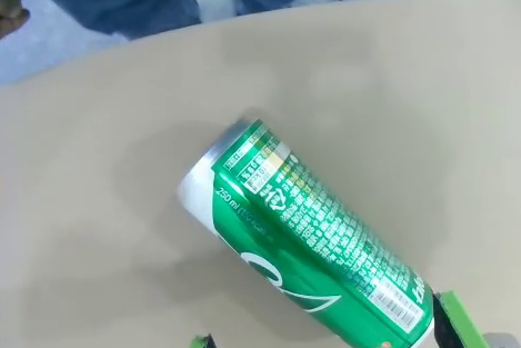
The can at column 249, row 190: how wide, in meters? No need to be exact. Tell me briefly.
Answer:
The span of the can at column 249, row 190 from edge to edge is 0.05 meters.
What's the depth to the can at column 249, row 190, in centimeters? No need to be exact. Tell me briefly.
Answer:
In this image, the depth of the can at column 249, row 190 is roughly 16 centimeters.
